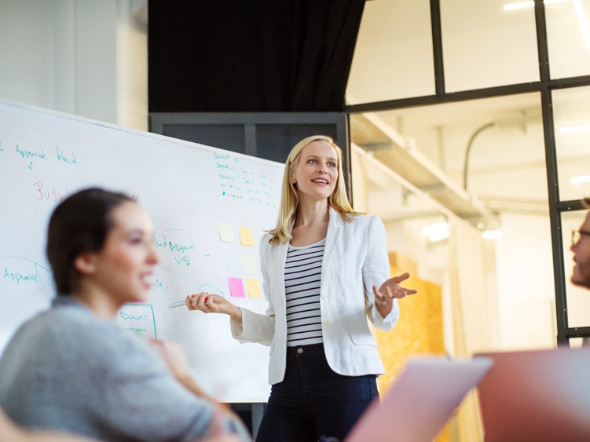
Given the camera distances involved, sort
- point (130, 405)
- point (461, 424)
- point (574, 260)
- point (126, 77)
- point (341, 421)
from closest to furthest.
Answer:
point (130, 405)
point (574, 260)
point (341, 421)
point (126, 77)
point (461, 424)

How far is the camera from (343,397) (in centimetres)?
236

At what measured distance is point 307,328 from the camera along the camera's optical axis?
8.16 feet

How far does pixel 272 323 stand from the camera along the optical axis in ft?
8.73

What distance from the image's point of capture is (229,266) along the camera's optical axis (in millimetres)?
3308

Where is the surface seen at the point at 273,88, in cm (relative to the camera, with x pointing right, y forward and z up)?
(-12, 414, 73)

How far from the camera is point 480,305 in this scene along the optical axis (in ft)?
23.2

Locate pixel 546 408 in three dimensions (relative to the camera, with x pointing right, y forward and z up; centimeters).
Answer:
(38, 114, -29)

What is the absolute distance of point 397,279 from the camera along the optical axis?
2261 millimetres

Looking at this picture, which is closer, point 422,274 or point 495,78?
point 495,78

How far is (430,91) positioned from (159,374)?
3.38 metres

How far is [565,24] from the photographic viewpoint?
154 inches

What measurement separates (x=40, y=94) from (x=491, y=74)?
7.65 ft

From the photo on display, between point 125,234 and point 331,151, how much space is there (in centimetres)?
172

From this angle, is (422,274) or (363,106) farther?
(422,274)

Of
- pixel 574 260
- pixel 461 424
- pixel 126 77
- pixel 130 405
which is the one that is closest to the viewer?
pixel 130 405

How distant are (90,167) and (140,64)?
4.38 feet

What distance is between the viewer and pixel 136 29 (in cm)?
410

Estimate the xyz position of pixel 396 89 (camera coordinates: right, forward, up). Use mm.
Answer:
(563, 4162, 733)

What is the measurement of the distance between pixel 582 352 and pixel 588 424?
12 cm

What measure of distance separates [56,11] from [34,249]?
1706mm

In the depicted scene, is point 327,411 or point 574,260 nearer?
point 574,260

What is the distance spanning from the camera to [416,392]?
1.11 metres
